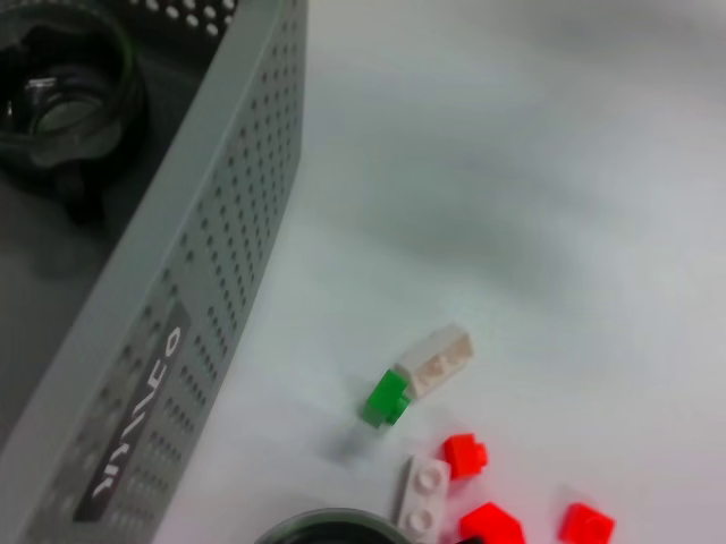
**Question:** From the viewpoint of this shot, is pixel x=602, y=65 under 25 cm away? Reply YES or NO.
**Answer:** NO

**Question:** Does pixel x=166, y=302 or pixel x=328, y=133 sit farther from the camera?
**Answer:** Pixel x=328, y=133 is more distant.

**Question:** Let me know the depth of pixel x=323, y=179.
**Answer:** It's 32.9 cm away.

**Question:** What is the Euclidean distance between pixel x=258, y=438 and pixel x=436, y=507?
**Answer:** Best guess: 7.5 cm.

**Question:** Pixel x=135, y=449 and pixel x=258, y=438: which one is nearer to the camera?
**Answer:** Pixel x=135, y=449 is the nearer one.

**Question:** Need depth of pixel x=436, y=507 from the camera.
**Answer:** I'd estimate 26.4 cm.

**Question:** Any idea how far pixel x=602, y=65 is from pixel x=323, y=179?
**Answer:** I'd say 16.6 cm.

